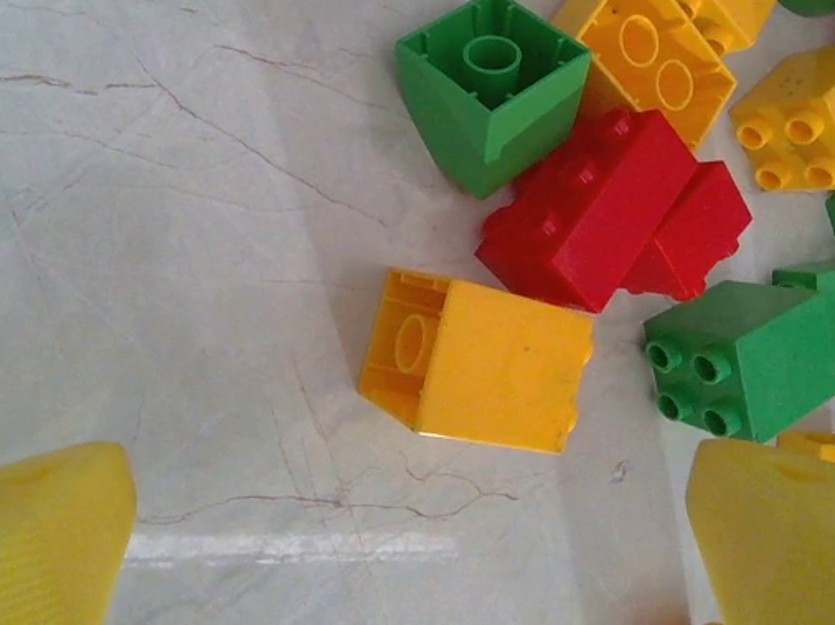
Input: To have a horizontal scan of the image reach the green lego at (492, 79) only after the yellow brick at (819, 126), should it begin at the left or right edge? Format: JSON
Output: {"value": "right"}
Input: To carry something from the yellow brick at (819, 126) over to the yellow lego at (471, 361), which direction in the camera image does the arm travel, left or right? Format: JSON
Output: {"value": "left"}
